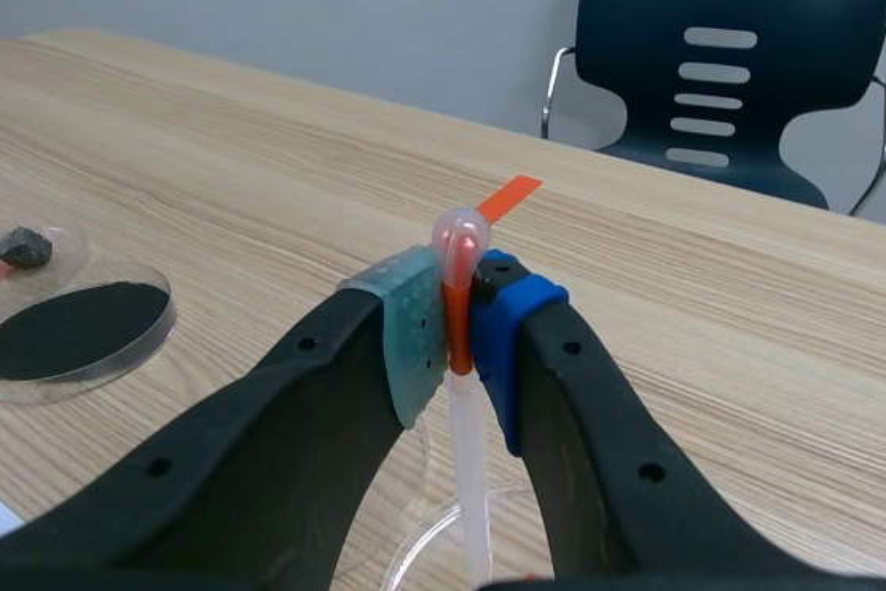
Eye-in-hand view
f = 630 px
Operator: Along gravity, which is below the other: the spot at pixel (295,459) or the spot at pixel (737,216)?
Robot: The spot at pixel (737,216)
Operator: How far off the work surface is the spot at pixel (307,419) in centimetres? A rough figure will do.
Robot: 14 centimeters
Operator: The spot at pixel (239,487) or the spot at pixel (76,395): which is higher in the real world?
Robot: The spot at pixel (239,487)
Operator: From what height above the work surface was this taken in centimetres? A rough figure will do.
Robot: 21 centimeters
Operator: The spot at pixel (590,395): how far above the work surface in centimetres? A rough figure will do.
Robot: 15 centimeters
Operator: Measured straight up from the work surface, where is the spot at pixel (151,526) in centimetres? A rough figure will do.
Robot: 15 centimeters
